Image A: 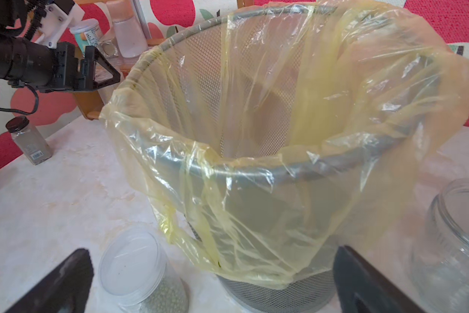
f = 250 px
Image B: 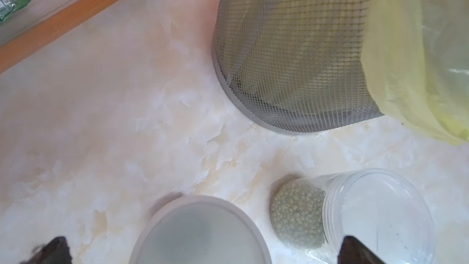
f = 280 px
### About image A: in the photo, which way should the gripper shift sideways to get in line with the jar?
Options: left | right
left

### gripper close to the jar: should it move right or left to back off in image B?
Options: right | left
left

